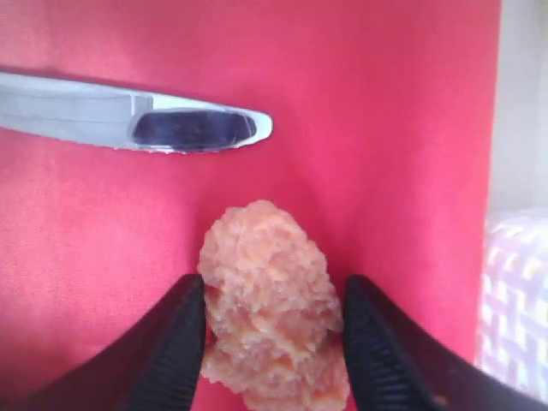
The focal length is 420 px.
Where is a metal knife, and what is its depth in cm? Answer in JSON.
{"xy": [86, 113], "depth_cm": 11.9}
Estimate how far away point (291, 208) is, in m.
0.13
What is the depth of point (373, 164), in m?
0.13
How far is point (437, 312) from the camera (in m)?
0.13
